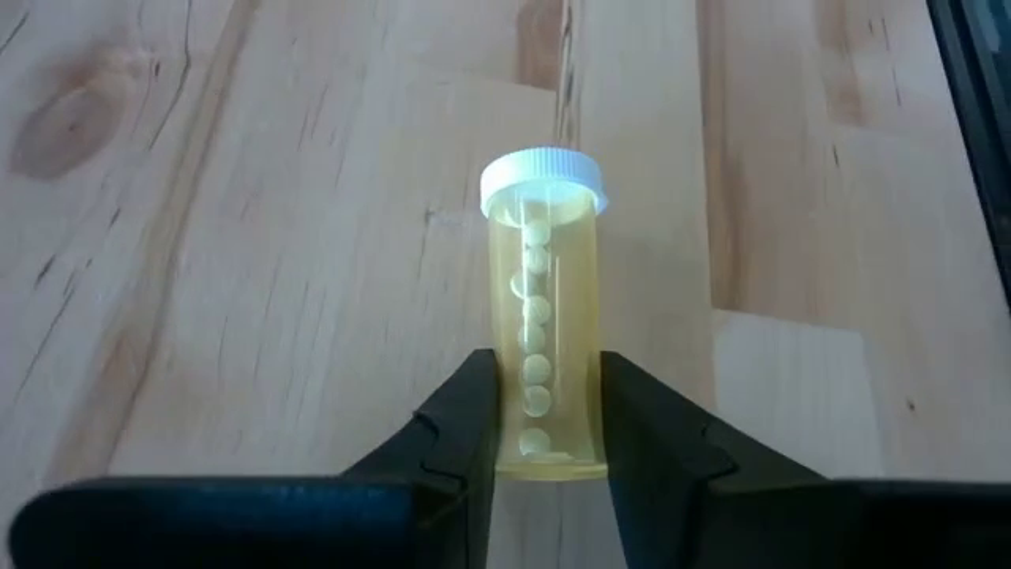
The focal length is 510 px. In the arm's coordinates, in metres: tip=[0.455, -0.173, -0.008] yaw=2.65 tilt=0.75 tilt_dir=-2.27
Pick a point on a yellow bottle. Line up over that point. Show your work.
Yellow bottle: at (550, 342)
Spot straight below the gripper: (556, 378)
Error right in the image ≈ -0.006 m
Error up in the image ≈ 0.003 m
Image right, in the arm's axes = (cos(yaw), sin(yaw)) = (cos(2.65), sin(2.65)) = (-0.882, 0.472)
Image up, in the arm's axes = (-sin(yaw), cos(yaw)) = (-0.472, -0.882)
Move = error right · image right + error up · image up = -0.006 · (-0.882, 0.472) + 0.003 · (-0.472, -0.882) = (0.004, -0.005) m
Goal = tip + move = (0.455, -0.173) + (0.004, -0.005) = (0.459, -0.178) m
Distance to move = √(0.004² + (-0.005)²) = 0.006 m
Already lined up (within 0.02 m)? 0.006 < 0.02, so yes
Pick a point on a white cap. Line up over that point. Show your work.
White cap: at (542, 180)
Spot straight below the gripper: (556, 378)
Error right in the image ≈ -0.009 m
Error up in the image ≈ 0.033 m
Image right, in the arm's axes = (cos(yaw), sin(yaw)) = (cos(2.65), sin(2.65)) = (-0.882, 0.472)
Image up, in the arm's axes = (-sin(yaw), cos(yaw)) = (-0.472, -0.882)
Move = error right · image right + error up · image up = -0.009 · (-0.882, 0.472) + 0.033 · (-0.472, -0.882) = (-0.008, -0.033) m
Goal = tip + move = (0.455, -0.173) + (-0.008, -0.033) = (0.447, -0.206) m
Distance to move = √((-0.008)² + (-0.033)²) = 0.034 m
Already lined up (within 0.02 m)? 0.034 ≥ 0.02, so no
